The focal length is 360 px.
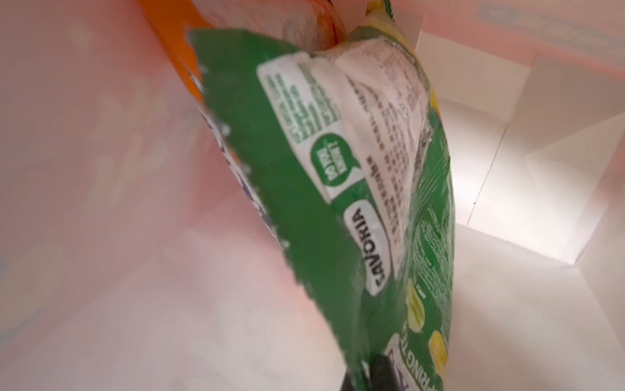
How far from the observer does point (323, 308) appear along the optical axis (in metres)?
0.08

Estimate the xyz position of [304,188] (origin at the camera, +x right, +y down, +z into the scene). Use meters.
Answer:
(-0.001, -0.002, 0.083)

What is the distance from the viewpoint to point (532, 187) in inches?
10.17

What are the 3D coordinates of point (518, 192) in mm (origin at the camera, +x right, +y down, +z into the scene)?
(163, -2, 261)

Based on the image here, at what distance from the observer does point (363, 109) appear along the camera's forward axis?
0.10m

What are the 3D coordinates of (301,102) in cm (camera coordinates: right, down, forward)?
(-0.2, -2.0, 8.4)

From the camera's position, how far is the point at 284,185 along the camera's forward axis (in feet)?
0.26

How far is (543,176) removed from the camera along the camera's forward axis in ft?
0.84

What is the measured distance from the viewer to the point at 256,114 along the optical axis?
79mm

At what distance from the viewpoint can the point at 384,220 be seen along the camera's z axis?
9.7 centimetres

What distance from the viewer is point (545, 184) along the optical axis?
25.6cm

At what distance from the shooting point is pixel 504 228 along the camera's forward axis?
0.879 feet
